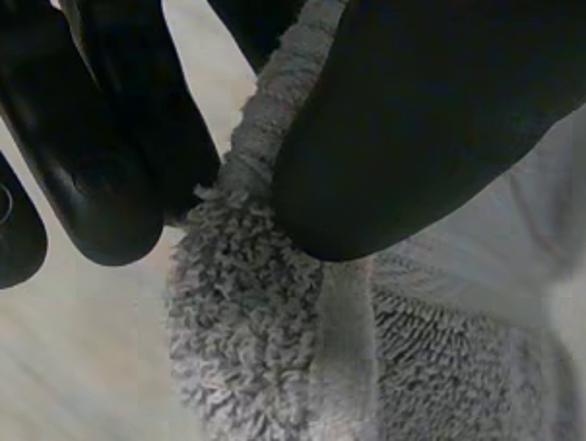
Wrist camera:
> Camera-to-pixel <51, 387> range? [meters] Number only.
0.585
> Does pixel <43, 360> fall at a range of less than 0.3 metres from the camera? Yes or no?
No
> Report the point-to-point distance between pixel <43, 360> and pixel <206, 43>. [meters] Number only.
0.281
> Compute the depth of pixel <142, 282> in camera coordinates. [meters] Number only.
0.586
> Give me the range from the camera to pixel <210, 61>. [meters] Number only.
0.593
